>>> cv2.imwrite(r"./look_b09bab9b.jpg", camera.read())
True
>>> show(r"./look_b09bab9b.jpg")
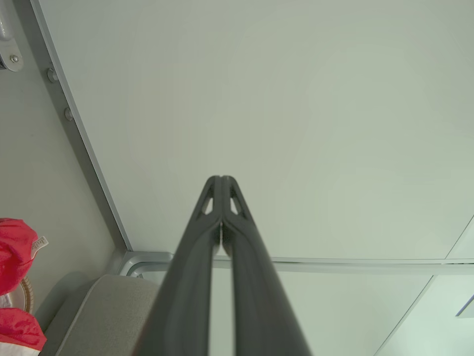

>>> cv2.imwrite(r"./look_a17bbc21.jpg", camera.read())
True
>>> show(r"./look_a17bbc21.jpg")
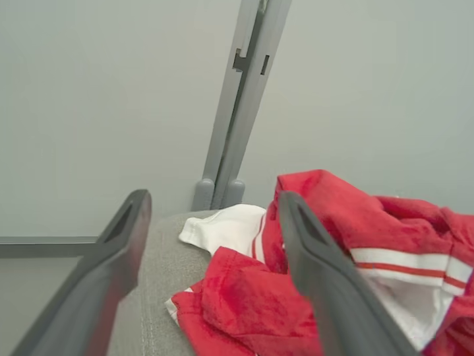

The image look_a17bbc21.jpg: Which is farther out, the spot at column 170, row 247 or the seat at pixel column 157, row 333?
My answer is the spot at column 170, row 247.

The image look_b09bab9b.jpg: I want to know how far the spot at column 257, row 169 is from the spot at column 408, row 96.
About 377 millimeters.

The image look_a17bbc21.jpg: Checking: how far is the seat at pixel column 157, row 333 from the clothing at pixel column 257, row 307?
Roughly 93 millimeters.

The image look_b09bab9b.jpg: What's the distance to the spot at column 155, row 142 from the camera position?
638 millimeters or so.

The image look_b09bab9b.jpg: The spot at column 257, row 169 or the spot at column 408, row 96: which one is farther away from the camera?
the spot at column 257, row 169

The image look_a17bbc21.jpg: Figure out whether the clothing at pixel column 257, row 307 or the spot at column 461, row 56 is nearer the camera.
The clothing at pixel column 257, row 307 is closer to the camera.

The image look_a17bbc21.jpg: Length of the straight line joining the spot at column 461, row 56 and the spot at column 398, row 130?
~188 millimeters

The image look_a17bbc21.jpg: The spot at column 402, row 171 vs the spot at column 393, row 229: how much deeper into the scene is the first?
by 644 millimeters

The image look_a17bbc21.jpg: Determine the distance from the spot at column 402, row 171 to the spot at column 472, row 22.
Approximately 346 millimeters.

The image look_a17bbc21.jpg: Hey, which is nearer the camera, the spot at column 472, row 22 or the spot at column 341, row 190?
The spot at column 341, row 190.

